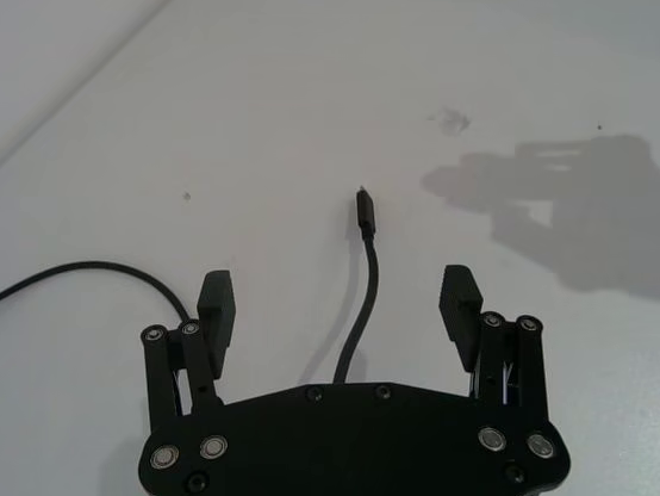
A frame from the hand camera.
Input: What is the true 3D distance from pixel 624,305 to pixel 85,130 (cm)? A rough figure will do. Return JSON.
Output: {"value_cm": 43}
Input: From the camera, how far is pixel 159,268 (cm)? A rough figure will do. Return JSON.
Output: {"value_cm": 32}
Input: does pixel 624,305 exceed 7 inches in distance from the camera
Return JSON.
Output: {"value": true}
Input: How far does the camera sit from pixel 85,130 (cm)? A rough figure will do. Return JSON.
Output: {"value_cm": 40}
